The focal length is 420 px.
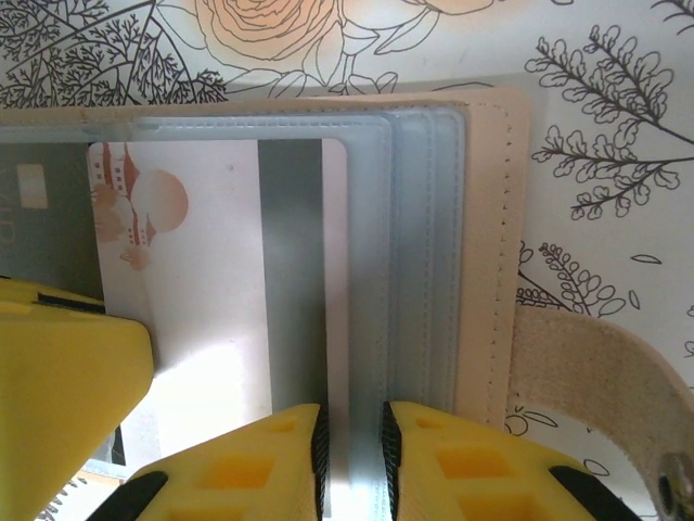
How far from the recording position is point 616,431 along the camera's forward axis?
0.261 feet

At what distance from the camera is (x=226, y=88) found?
96mm

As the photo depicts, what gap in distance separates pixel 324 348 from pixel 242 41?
0.070 metres

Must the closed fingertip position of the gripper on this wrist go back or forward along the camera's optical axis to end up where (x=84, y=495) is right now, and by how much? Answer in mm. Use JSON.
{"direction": "forward", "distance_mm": 38}

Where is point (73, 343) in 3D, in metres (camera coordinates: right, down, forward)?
(-0.048, 0.014, 0.072)

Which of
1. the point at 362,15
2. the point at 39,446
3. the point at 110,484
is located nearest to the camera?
the point at 39,446

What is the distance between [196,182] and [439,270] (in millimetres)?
51

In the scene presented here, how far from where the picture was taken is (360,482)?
9.7 centimetres

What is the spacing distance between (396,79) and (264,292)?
0.168ft

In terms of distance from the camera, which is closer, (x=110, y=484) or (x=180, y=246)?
(x=180, y=246)

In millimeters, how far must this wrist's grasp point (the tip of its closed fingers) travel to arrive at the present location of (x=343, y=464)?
11

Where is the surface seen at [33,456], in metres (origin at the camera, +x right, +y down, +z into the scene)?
(-0.048, 0.030, 0.063)

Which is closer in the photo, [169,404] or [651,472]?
[651,472]

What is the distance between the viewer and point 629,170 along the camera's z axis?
7.7cm

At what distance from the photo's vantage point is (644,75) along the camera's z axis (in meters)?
0.074

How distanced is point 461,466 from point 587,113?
0.220 feet

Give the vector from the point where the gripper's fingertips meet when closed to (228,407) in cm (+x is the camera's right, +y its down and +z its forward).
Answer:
(-2.9, -0.2, 0.2)

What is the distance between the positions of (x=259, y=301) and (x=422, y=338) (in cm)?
3.4

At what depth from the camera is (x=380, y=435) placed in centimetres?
9.3

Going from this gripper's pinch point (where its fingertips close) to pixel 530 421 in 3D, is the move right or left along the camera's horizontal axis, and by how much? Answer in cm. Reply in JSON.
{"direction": "right", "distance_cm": 3.7}

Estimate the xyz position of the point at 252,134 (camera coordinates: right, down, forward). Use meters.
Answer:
(-0.019, -0.024, 0.082)

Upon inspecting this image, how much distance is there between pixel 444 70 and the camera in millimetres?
83

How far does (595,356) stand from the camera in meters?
0.082

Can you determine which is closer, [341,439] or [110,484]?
[341,439]

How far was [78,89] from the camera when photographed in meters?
0.107

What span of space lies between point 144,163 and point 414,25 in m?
0.061

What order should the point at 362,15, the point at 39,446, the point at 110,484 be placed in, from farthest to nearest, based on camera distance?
the point at 110,484, the point at 362,15, the point at 39,446
